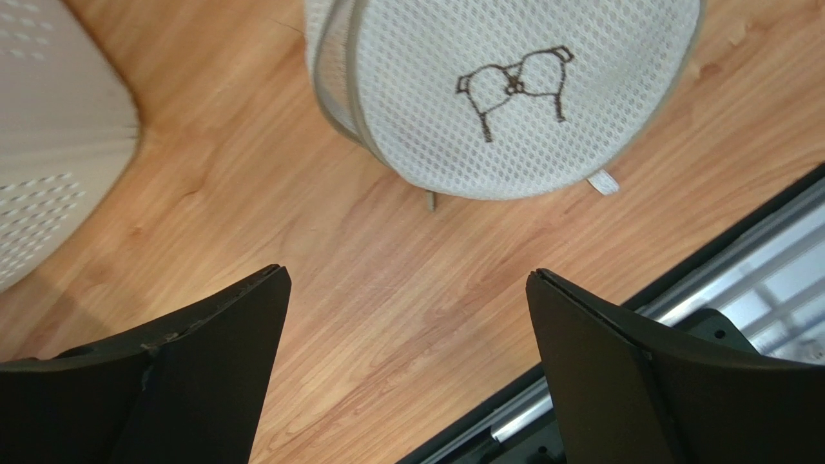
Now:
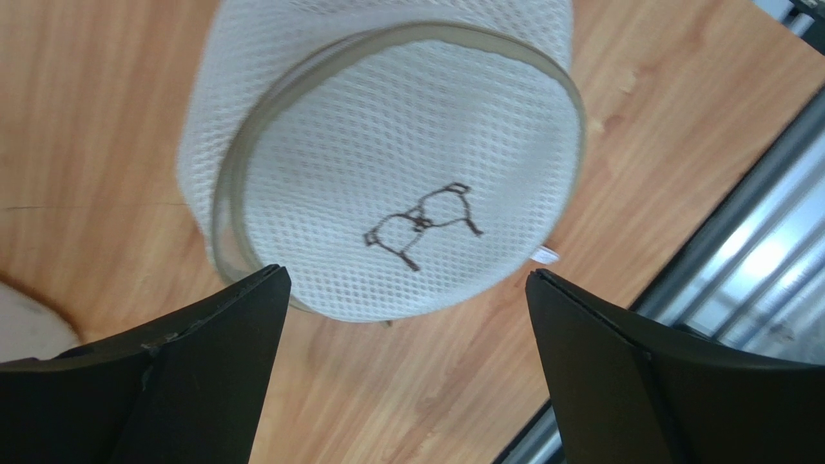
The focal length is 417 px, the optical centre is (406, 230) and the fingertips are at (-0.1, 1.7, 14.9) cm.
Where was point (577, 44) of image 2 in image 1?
out of view
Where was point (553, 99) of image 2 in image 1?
out of view
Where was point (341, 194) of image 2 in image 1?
[459, 20]
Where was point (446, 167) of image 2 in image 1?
[563, 23]
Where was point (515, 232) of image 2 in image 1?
[594, 133]
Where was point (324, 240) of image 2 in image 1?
[422, 69]
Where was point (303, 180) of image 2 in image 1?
out of view
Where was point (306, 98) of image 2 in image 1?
out of view
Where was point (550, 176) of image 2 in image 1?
[648, 77]
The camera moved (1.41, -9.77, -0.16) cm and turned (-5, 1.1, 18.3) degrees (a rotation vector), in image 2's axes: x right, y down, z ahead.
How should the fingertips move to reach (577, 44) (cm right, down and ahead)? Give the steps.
In image 1: out of view, so can't triangulate
Depth by eye ≈ 20.8 cm
Right of the camera = (x - centre x) × depth / focal length = (577 - 406) × 20.8 / 417 = 8.5 cm
Down from the camera = (y - centre y) × depth / focal length = (44 - 230) × 20.8 / 417 = -9.3 cm
Offset = (right, down, depth) - fingertips = (8.5, -9.3, 20.8) - (-0.1, 1.7, 14.9) = (8.6, -11.0, 5.9) cm
Would the fingertips close on that exact spot? no
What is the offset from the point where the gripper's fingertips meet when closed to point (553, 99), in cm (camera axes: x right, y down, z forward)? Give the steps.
In image 1: out of view, so can't triangulate
Depth by eye ≈ 16.5 cm
Right of the camera = (x - centre x) × depth / focal length = (553 - 406) × 16.5 / 417 = 5.8 cm
Down from the camera = (y - centre y) × depth / focal length = (99 - 230) × 16.5 / 417 = -5.2 cm
Offset = (right, down, depth) - fingertips = (5.8, -5.2, 16.5) - (-0.1, 1.7, 14.9) = (5.9, -6.9, 1.6) cm
Would the fingertips close on that exact spot? no
